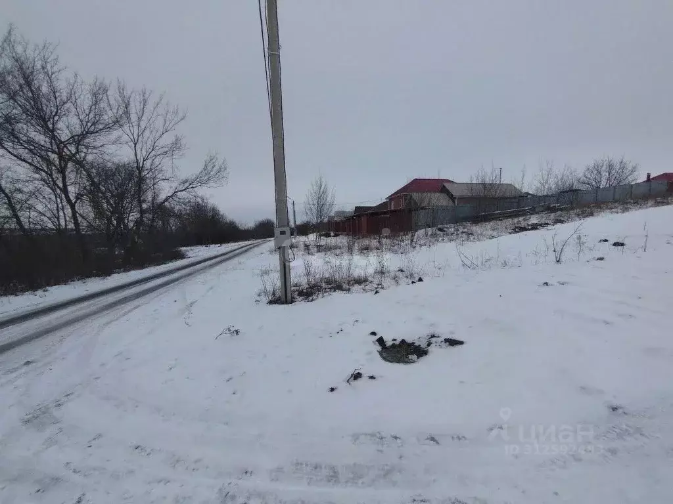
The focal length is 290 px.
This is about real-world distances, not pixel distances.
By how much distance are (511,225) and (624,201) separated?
369 inches

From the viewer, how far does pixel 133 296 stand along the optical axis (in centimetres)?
840

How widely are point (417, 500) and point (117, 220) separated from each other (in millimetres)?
21695

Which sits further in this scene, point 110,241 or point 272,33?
point 110,241

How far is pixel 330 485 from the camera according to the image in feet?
6.64

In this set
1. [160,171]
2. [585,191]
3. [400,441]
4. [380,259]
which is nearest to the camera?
[400,441]

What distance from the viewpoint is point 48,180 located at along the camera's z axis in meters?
14.9

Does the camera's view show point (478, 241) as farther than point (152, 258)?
No

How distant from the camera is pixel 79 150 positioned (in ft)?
50.4

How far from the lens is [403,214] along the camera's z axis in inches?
933

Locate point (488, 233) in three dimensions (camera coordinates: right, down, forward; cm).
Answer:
(816, -97, 1545)

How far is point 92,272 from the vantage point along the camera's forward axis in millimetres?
13648

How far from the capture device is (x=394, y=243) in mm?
15375

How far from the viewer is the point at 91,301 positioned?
7.99 meters

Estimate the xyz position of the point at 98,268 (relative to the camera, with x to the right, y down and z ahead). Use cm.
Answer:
(-1160, 82, 1405)

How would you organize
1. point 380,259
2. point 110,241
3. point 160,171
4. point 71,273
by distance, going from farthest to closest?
1. point 160,171
2. point 110,241
3. point 71,273
4. point 380,259

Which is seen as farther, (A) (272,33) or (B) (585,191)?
(B) (585,191)

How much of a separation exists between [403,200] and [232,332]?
33389mm

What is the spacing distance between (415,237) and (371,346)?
14.6 metres

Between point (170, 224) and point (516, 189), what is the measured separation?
3834 cm

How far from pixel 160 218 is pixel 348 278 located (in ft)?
66.6

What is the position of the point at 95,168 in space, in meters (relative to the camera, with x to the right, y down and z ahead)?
(-13.76, -4.79, 16.44)

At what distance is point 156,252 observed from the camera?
2189 cm
